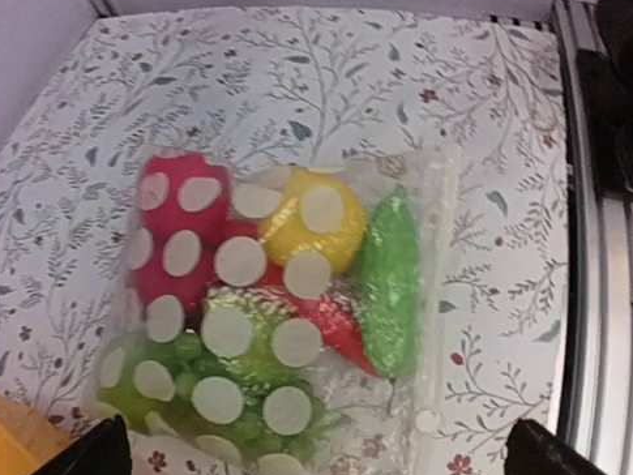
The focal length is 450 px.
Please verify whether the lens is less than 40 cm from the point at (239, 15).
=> no
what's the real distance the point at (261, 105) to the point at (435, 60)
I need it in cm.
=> around 19.6 cm
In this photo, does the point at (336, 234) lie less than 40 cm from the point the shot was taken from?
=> yes
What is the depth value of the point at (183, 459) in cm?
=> around 30.5 cm
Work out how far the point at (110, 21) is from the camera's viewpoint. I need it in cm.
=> around 61.9 cm
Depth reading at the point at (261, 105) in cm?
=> around 45.7 cm
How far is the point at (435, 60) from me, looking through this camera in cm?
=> around 44.8 cm
